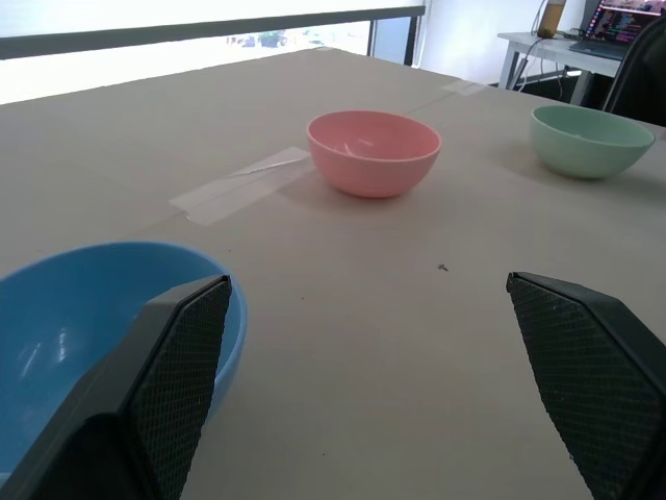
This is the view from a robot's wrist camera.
Say the depth of the point at (248, 188). Roughly is fine.
Answer: The point at (248, 188) sits about 41 cm away.
Can you tell how far the point at (253, 186) is from the camera? Roughly is fine.
Answer: Maybe 41 cm.
The point at (594, 301) or the point at (278, 168): which one is nearer the camera?
Answer: The point at (594, 301) is in front.
Does the point at (663, 366) or the point at (101, 219) sit farther from the camera?
Answer: Looks like the point at (101, 219).
What's the depth to the point at (191, 391)? Roughly is fine.
Answer: About 8 cm.
